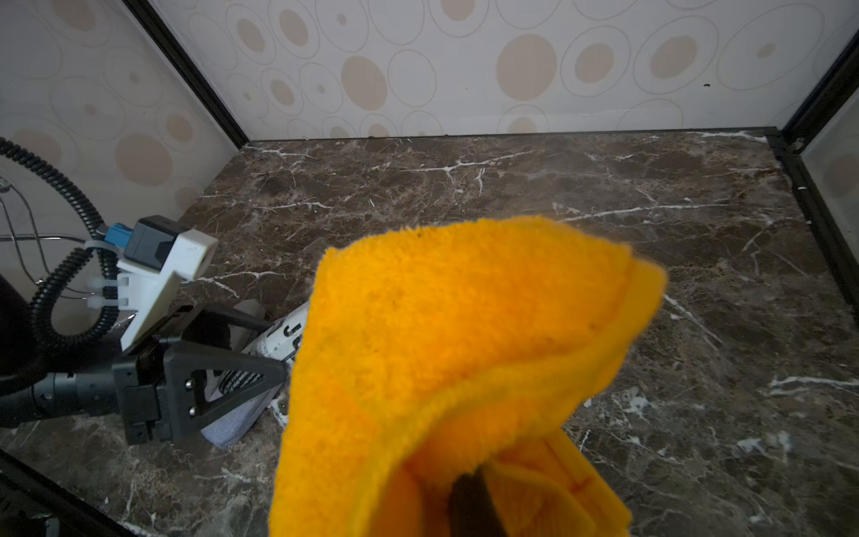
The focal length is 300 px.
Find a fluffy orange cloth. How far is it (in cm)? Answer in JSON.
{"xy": [472, 325], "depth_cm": 7.3}
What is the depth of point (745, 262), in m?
0.371
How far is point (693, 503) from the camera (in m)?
0.268
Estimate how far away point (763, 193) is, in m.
0.416
